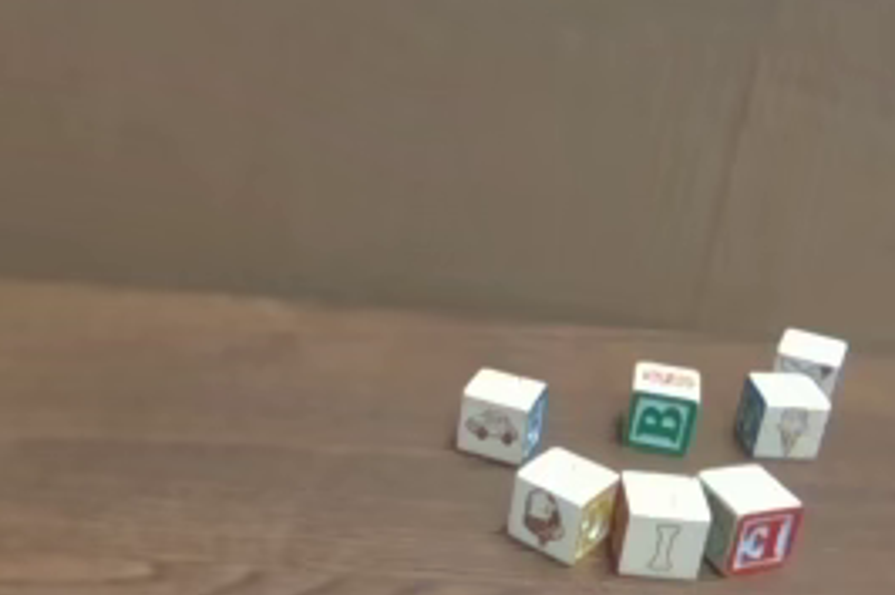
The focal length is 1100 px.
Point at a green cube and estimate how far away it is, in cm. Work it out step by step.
Position in the image: (667, 425)
Edges: (656, 453), (671, 363)
Size in the image = sqrt((671 - 656)**2 + (453 - 363)**2) = 91 px
Real size ~ 4.2 cm
Depth = focal length * real size / size in the image = 1100 * 4.2 / 91 = 50.8 cm
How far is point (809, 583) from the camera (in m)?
0.420
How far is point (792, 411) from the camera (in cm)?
48.6
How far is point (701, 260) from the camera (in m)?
0.606
